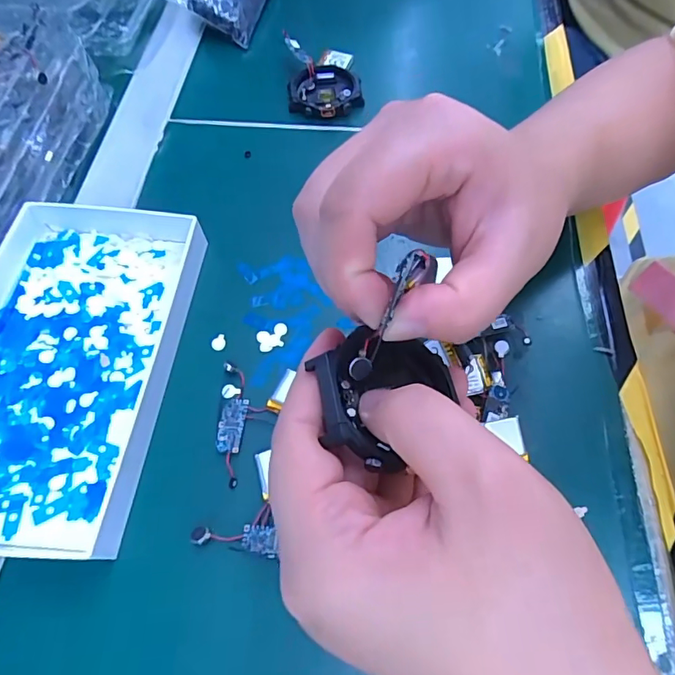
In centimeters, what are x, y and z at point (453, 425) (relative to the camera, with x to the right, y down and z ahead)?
(3.2, 2.3, 13.1)

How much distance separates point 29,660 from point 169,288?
0.18 meters

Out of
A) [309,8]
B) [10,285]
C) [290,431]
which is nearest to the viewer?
[290,431]

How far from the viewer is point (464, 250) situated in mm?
158

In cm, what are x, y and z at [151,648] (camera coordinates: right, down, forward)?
(-7.7, 13.0, 23.0)

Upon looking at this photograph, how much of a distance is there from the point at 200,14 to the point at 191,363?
11.14 inches

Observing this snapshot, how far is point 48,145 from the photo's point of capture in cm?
31.5

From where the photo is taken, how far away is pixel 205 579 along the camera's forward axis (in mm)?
236

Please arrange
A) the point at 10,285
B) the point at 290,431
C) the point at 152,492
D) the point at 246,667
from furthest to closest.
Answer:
the point at 10,285, the point at 152,492, the point at 246,667, the point at 290,431

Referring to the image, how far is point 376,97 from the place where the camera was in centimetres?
58.7

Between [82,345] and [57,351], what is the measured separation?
0.01 m

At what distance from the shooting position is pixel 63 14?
1.151 ft

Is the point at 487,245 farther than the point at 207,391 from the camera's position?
No

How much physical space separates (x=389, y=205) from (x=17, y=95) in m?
0.29

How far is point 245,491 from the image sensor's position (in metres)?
0.24

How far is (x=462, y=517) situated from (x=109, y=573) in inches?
7.36

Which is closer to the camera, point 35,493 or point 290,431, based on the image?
point 290,431

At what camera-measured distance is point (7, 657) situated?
22.8 centimetres

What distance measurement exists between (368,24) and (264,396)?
470 mm

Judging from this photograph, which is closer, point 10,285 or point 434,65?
point 10,285

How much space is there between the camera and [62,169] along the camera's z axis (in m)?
0.32

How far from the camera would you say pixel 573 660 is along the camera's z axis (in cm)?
11.2

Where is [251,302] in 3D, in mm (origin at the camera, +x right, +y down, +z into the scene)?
(-48, -22, 287)
